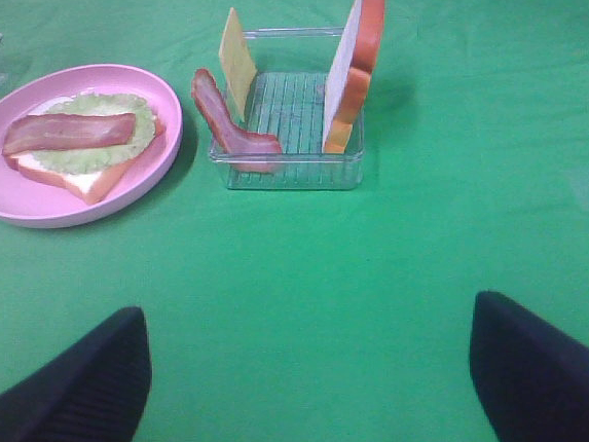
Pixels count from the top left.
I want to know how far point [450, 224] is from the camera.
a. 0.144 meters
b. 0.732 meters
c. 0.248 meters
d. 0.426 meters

d. 0.426 meters

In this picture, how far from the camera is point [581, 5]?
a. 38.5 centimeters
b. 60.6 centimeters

b. 60.6 centimeters

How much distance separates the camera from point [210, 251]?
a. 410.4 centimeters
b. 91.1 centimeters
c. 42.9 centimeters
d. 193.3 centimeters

c. 42.9 centimeters

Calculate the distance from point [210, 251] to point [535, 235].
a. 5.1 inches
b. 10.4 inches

b. 10.4 inches

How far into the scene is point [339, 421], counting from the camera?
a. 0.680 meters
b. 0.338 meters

b. 0.338 meters

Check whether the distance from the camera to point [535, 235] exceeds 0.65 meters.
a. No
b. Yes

a. No

